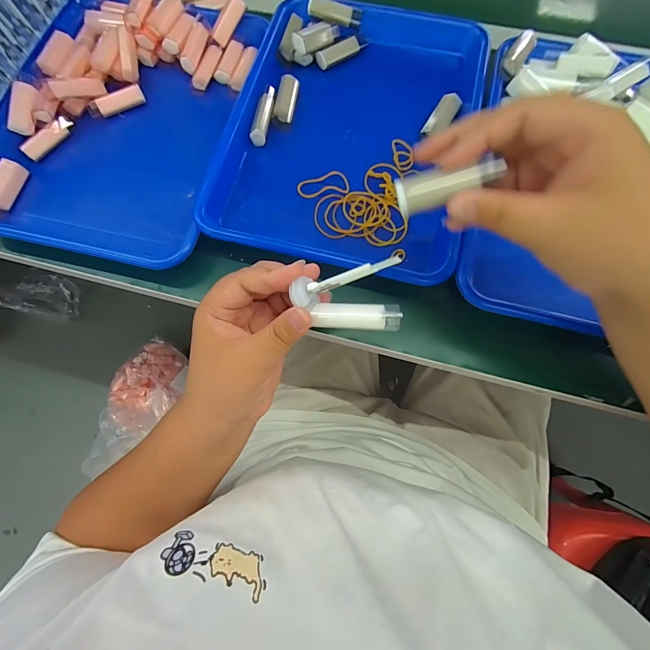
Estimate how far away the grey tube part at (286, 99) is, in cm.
36.0
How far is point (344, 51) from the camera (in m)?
0.368
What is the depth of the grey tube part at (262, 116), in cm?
34.8
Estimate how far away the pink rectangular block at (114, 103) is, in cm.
36.5
